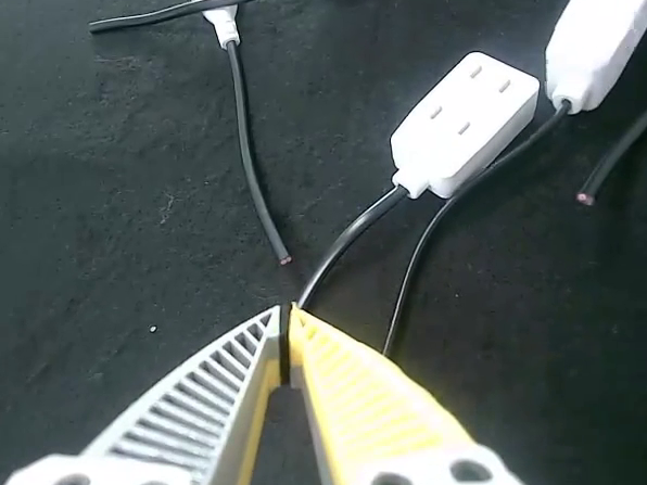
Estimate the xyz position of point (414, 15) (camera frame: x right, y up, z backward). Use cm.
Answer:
(3.9, 9.9, -21.5)

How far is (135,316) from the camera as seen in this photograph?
19.2 centimetres

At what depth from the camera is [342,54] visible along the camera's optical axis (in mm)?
215

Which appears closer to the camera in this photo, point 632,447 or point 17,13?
point 632,447

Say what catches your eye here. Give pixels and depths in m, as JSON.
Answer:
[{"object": "boxy white outlet", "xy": [469, 118], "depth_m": 0.165}, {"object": "matte black tabletop", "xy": [104, 194], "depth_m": 0.218}]

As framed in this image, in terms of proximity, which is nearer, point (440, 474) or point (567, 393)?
point (440, 474)

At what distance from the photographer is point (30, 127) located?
0.804 ft

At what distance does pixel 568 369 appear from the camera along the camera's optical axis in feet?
0.49

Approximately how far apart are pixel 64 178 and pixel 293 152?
0.11m

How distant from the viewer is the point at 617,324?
0.496 ft

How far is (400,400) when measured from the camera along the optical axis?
0.09 meters

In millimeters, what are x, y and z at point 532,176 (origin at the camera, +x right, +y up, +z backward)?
(73, 23, -175)

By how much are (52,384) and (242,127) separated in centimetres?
12.6

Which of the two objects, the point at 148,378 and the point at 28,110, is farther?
the point at 28,110

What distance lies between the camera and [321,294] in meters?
0.18

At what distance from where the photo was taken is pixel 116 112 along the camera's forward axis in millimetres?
235

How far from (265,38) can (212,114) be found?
0.04 metres

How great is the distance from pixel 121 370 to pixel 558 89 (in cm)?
18.6
